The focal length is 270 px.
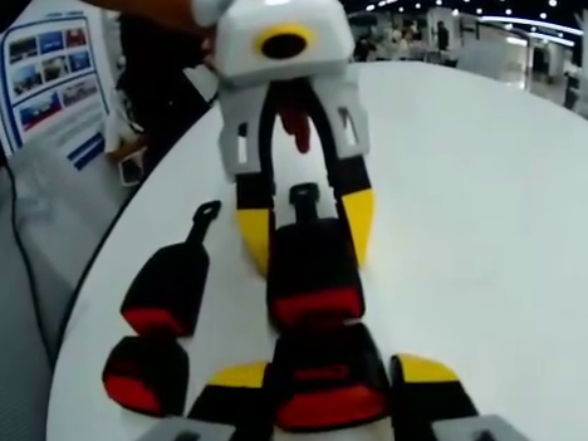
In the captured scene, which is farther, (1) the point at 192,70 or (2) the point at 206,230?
(1) the point at 192,70

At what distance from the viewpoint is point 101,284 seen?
0.22 m

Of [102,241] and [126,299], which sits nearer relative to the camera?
[126,299]

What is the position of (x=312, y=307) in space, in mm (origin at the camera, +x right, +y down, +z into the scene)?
(8, 42, 125)

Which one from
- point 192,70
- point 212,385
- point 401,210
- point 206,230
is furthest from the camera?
point 192,70

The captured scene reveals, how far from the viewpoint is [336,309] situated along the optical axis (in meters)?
0.12

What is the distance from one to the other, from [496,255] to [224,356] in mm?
198

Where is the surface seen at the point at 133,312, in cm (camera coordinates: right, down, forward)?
(-10.2, 5.4, 13.7)

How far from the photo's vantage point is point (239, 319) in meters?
0.16

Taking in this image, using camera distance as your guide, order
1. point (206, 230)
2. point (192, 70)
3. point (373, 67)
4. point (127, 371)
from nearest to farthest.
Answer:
1. point (127, 371)
2. point (206, 230)
3. point (192, 70)
4. point (373, 67)

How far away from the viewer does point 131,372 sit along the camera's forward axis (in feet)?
0.34

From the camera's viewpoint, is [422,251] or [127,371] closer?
[127,371]

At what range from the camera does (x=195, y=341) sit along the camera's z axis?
0.493ft

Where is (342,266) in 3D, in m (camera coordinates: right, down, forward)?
(0.025, 0.024, 0.136)

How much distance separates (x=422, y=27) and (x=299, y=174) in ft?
19.59

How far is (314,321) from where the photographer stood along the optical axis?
126mm

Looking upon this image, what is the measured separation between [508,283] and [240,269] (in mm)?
192

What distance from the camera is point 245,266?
19.5 centimetres

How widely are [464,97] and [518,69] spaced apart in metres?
4.89

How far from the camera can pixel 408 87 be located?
24.68 inches

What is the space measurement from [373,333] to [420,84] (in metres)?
0.78

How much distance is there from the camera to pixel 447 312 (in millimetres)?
129

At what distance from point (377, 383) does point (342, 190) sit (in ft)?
0.36
